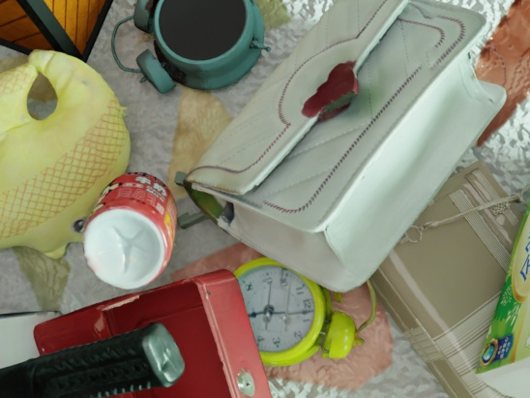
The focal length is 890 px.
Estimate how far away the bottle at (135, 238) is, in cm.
63.9
